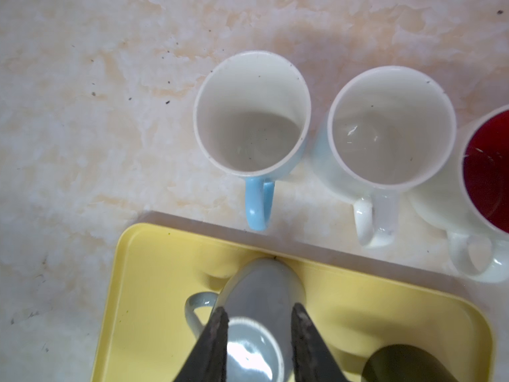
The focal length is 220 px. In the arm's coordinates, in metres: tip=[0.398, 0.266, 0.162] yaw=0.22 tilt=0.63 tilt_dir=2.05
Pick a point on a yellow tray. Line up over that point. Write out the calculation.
Yellow tray: pixel (367, 312)
Where the gripper would land: (282, 270)
Gap right in the picture ≈ 0.079 m
Gap up in the picture ≈ -0.039 m
Picture right, in the arm's axes = (cos(yaw), sin(yaw)) = (cos(0.22), sin(0.22)) = (0.976, 0.218)
Picture up, in the arm's axes = (-sin(yaw), cos(yaw)) = (-0.218, 0.976)
Move = gap right · picture right + gap up · picture up = 0.079 · (0.976, 0.218) + (-0.039) · (-0.218, 0.976) = (0.086, -0.021) m
New position = tip + move = (0.398, 0.266) + (0.086, -0.021) = (0.484, 0.245) m
Distance to move = √(0.086² + (-0.021)²) = 0.089 m
Lined up already (within 0.02 m)? 0.089 ≥ 0.02, so no
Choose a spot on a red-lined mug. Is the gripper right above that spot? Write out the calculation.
Red-lined mug: pixel (507, 190)
Where the gripper would land: (282, 270)
Gap right in the picture ≈ 0.192 m
Gap up in the picture ≈ 0.068 m
Picture right, in the arm's axes = (cos(yaw), sin(yaw)) = (cos(0.22), sin(0.22)) = (0.976, 0.218)
Picture up, in the arm's axes = (-sin(yaw), cos(yaw)) = (-0.218, 0.976)
Move = gap right · picture right + gap up · picture up = 0.192 · (0.976, 0.218) + 0.068 · (-0.218, 0.976) = (0.173, 0.108) m
New position = tip + move = (0.398, 0.266) + (0.173, 0.108) = (0.571, 0.374) m
Distance to move = √(0.173² + 0.108²) = 0.204 m
Lined up (within 0.02 m)? 0.204 ≥ 0.02, so no
